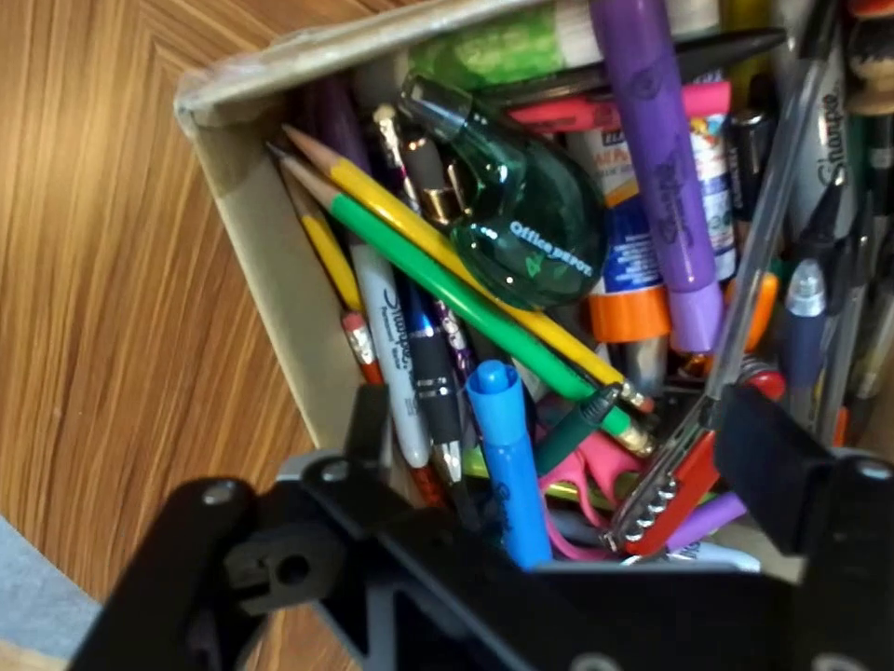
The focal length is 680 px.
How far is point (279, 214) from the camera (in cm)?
19.0
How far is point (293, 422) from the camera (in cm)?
32.0
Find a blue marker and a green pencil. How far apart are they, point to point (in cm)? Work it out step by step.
Blue marker: pixel (494, 385), depth ≈ 22.1 cm
Green pencil: pixel (404, 254), depth ≈ 20.3 cm
Difference across the image ≈ 4.9 cm
Depth difference = 22.1 - 20.3 = 1.8 cm
Straight-line distance = √(difference across the image² + depth difference²) = √(4.9² + 1.8²) = 5.2 cm
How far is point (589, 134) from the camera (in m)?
0.216
